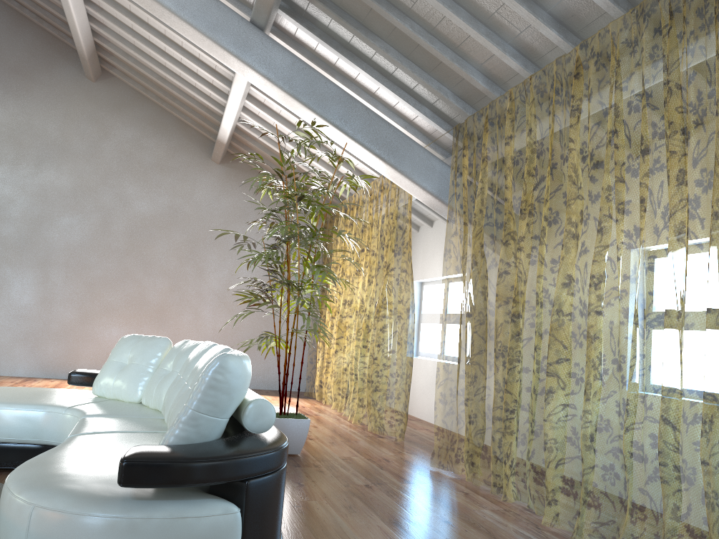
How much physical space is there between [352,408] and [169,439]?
19699 millimetres

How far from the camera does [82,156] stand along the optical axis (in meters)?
8.69

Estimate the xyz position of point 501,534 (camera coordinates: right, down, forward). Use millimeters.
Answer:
(680, 1273, 3049)

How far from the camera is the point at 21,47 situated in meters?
8.56

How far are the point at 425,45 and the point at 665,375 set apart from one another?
8105 millimetres

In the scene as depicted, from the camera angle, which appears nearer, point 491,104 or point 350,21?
point 350,21

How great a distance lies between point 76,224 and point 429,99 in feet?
18.6

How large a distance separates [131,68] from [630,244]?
22.6ft

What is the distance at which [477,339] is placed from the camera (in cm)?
1484

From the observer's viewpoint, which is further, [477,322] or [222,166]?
[477,322]

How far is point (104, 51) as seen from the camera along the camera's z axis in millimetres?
8194

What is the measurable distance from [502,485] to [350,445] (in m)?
9.37

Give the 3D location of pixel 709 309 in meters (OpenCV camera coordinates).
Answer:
(5.58, 0.64, 10.13)

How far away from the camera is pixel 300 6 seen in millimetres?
4862

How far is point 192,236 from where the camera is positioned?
9.03 meters

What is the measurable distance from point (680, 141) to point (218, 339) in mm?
8563

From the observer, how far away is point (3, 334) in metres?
8.24

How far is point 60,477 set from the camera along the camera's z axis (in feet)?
6.40

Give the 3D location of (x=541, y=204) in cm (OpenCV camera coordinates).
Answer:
(282, -101, 980)

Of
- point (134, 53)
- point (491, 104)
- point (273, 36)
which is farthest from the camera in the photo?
point (491, 104)

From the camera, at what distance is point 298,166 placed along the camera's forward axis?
828 cm

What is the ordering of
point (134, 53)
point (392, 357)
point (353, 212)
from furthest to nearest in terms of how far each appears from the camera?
point (353, 212), point (392, 357), point (134, 53)

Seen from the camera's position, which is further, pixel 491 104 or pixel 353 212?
pixel 353 212
